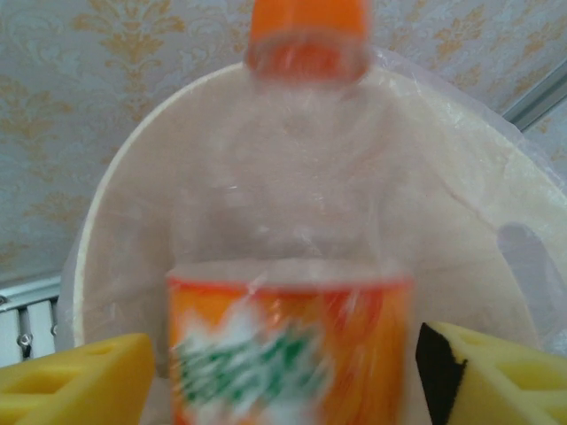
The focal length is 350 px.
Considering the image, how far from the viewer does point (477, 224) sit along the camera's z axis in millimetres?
246

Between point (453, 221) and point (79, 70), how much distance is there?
0.271m

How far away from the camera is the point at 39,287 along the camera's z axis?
0.388m

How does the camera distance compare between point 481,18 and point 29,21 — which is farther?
point 481,18

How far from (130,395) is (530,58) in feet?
1.689

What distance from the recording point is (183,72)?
0.788 feet

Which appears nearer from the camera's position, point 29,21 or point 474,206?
point 29,21

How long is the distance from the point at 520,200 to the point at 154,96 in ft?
0.844

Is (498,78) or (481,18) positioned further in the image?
(498,78)

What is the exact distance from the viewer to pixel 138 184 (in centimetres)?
15.7

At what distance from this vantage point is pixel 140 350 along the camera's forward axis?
0.295ft

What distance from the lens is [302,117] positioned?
0.219 meters

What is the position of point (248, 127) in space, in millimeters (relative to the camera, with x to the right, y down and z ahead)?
(-18, -51, 209)

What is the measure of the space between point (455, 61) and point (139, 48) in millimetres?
307

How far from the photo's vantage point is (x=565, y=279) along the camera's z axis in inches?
7.94

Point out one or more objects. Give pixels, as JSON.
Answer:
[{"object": "orange-labelled plastic bottle", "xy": [292, 354]}]

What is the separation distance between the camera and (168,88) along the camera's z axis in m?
0.247

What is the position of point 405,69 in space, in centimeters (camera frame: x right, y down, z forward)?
(8.1, -9.2, 22.1)
